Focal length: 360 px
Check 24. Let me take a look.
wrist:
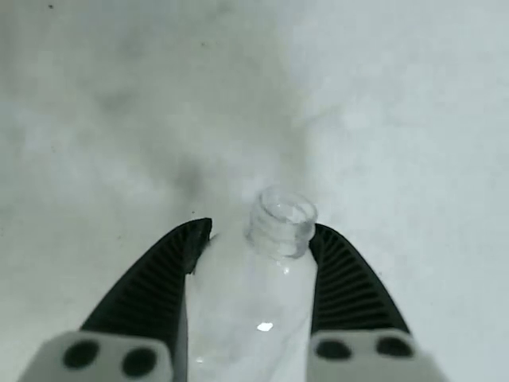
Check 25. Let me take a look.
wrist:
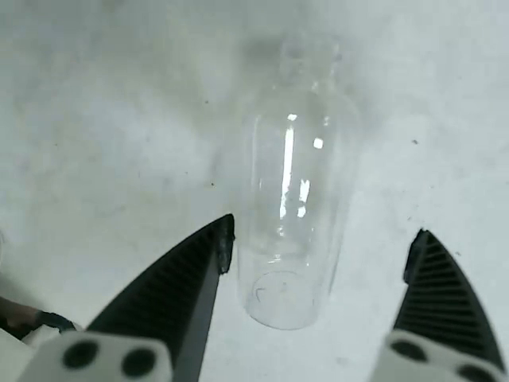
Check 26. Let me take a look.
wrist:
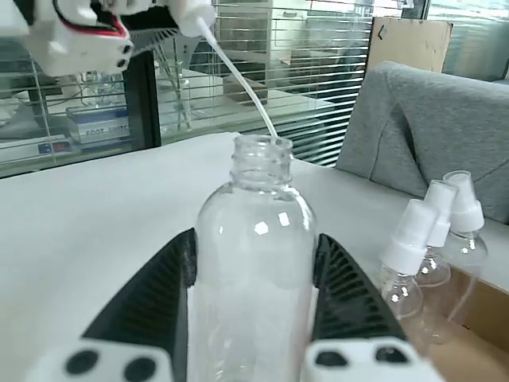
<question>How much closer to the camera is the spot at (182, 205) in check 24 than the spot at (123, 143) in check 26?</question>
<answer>55.7 centimeters.</answer>
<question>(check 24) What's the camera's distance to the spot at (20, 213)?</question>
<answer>13.4 centimeters.</answer>
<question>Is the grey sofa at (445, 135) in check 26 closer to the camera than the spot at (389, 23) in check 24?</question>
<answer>No.</answer>
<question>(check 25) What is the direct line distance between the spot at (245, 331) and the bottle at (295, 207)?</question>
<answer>8.8 centimeters.</answer>
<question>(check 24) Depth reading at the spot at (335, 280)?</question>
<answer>10.4 centimeters.</answer>
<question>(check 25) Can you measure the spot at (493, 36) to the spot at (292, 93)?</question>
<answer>7.3 centimeters.</answer>
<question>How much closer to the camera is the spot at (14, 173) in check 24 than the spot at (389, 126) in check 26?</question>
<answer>31.1 centimeters.</answer>
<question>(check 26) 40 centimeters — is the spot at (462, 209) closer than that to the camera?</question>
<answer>Yes.</answer>
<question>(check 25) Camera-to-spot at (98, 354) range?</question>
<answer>7.2 centimeters.</answer>
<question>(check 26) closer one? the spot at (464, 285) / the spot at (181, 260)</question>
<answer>The spot at (181, 260).</answer>
